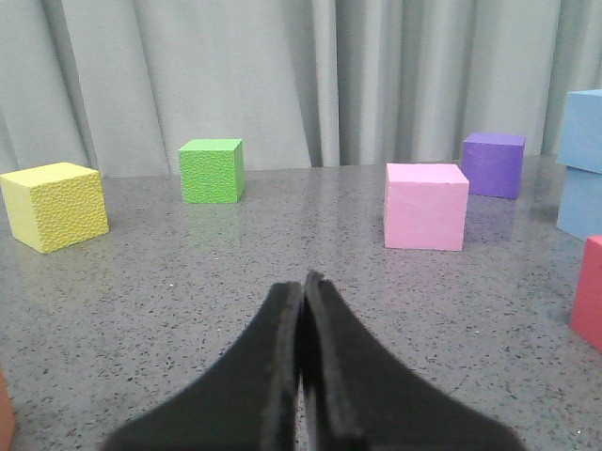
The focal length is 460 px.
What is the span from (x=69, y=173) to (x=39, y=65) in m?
0.235

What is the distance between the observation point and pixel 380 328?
0.283 meters

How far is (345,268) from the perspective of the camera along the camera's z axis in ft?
1.176

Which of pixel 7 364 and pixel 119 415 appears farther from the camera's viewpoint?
pixel 7 364

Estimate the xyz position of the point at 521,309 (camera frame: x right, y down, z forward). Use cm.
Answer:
(14.2, 6.8, 30.0)

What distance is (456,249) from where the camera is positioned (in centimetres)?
38.3

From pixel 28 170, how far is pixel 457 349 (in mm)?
387

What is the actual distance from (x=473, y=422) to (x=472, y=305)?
0.263m

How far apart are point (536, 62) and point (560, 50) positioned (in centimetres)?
5.3

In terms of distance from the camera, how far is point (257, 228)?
43.9cm

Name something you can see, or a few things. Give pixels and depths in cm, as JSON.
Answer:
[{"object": "yellow cube", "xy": [53, 206], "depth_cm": 39.1}]

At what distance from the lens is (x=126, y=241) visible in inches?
16.37

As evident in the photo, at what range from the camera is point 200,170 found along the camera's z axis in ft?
1.641

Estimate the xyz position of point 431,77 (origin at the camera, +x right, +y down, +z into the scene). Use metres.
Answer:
(0.183, -0.179, 0.654)

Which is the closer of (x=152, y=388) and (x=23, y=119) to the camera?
(x=152, y=388)

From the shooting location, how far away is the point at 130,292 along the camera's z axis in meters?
0.328

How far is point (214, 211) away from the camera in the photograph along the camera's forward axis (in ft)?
1.598

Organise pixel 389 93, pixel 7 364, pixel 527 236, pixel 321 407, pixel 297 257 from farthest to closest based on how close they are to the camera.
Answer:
pixel 389 93, pixel 527 236, pixel 297 257, pixel 7 364, pixel 321 407
